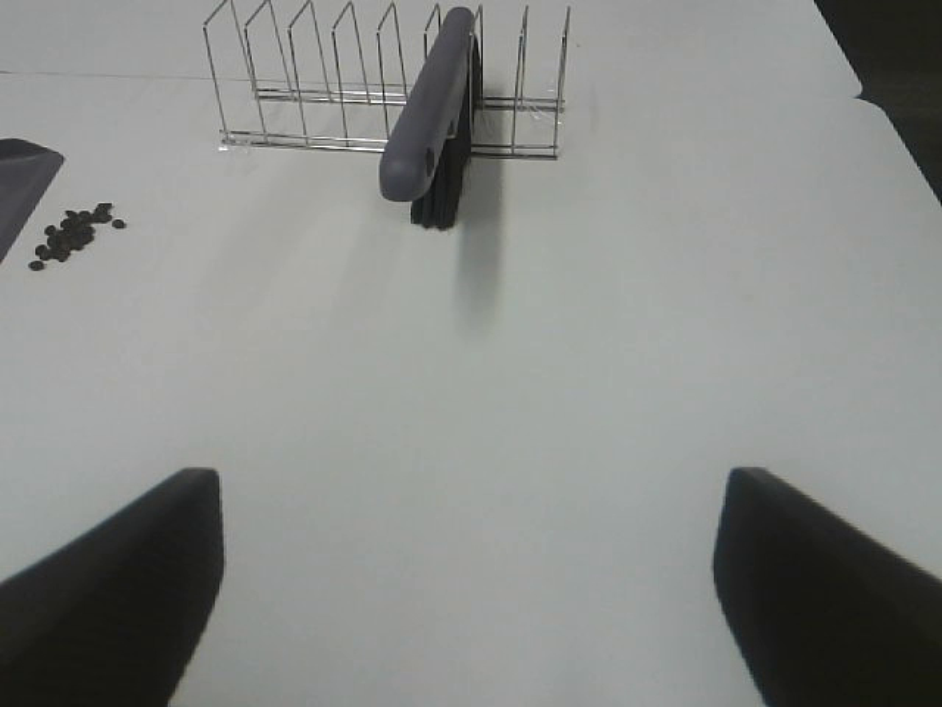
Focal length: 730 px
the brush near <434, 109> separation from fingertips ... 15.0 inches
